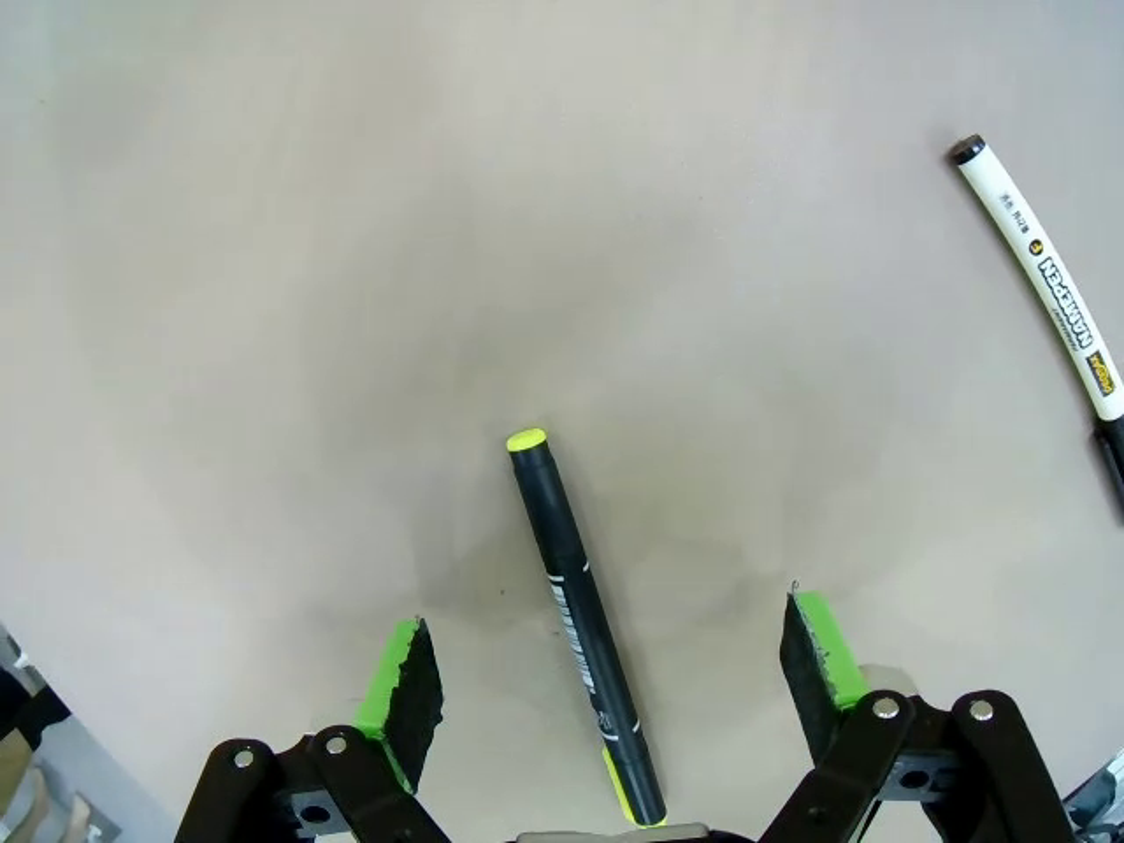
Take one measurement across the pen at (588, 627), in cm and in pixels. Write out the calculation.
Actual span ≈ 1.1 cm
Edge pixels: (565, 635), (607, 622)
Apparent span = √((607 − 565)² + (635 − 622)²) = 44 px
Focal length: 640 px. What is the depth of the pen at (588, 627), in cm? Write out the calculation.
Depth = focal length × actual span ÷ apparent span = 640 × 1.1 ÷ 44 = 16.0 cm
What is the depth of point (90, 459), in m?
0.160
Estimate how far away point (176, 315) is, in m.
0.147
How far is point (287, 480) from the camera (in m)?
0.157
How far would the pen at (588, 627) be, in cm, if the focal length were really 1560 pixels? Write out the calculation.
Depth = focal length × actual span ÷ apparent span = 1560 × 1.1 ÷ 44 = 39.0 cm
